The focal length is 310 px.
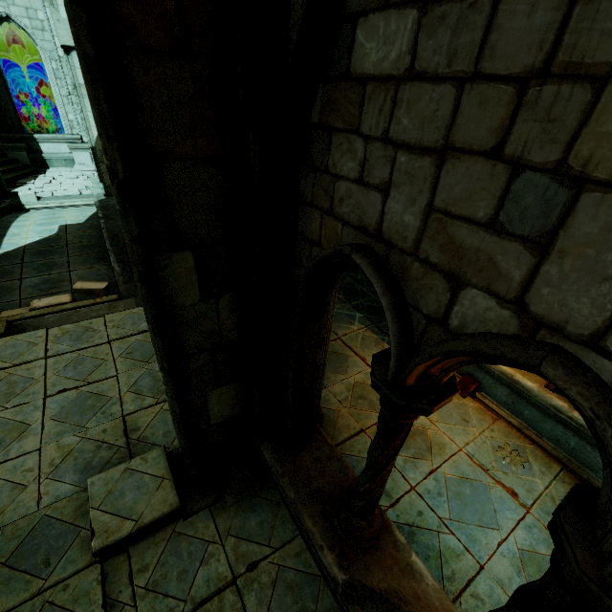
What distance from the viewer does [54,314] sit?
241 inches

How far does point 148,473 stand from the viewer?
11.4 ft

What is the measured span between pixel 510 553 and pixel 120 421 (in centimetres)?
489

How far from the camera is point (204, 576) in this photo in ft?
9.48

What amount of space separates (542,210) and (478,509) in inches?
157

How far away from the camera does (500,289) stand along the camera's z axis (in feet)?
3.80

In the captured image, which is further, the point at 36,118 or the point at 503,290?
the point at 36,118

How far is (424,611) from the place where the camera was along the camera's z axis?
225cm

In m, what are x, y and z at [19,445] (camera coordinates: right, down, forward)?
(-3.55, 1.72, 3.79)

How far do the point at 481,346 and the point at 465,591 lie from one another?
129 inches

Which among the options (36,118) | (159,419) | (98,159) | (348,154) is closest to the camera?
(348,154)

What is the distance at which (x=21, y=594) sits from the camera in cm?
265

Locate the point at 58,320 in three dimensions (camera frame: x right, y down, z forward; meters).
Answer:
(-4.80, 0.29, 5.95)

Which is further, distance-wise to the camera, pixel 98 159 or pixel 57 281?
pixel 98 159

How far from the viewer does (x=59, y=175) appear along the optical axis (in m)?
15.0

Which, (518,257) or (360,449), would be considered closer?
(518,257)

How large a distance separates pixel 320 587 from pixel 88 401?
382 cm

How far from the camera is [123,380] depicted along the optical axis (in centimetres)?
473

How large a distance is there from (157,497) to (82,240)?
27.0 feet

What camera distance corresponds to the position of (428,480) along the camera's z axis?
3855 millimetres

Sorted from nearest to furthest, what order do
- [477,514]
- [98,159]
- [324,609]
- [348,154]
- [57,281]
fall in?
[348,154] < [324,609] < [477,514] < [57,281] < [98,159]

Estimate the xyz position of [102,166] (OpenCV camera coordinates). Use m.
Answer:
(-8.12, -5.56, 12.23)

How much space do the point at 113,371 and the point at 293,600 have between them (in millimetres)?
3970
